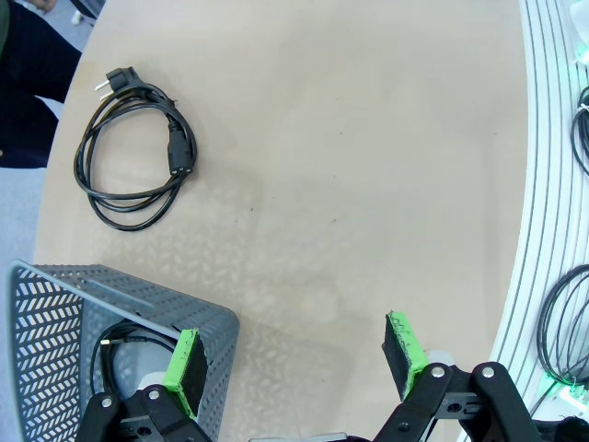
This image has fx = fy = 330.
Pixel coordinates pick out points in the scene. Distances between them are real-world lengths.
Q: Next, the distance between the point at column 72, row 32 and the point at column 305, row 426.
A: 210.1 cm
Q: Is the point at column 72, row 32 nearer the camera than the point at column 23, row 273, or is it the reverse?
A: The point at column 23, row 273
Q: Estimate the distance between the camera and the point at column 523, row 192.
A: 30.9 cm
Q: Guess how far the point at column 560, row 74 is from the lens.
A: 30.1 cm
Q: From where this photo was taken, how far away is the point at column 462, row 77?
A: 31.7 cm
